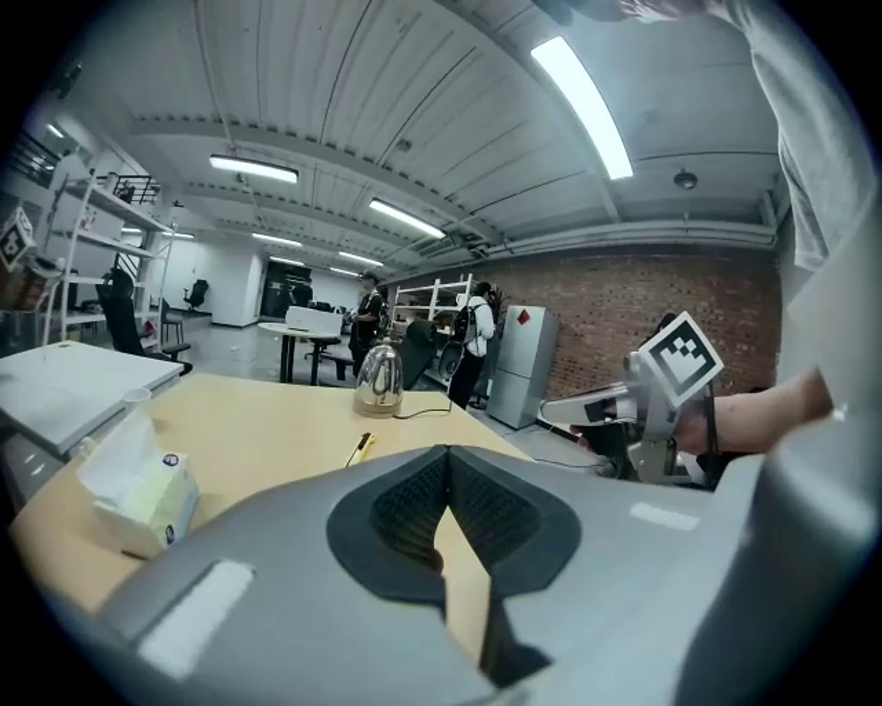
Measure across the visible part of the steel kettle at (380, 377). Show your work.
Physical span ≈ 13.5 cm
Edges: (357, 377), (401, 377)
Apparent span = 401 − 357 = 44 px
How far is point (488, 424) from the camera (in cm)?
251.2
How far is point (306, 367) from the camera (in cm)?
313.8
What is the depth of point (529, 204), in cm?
230.5
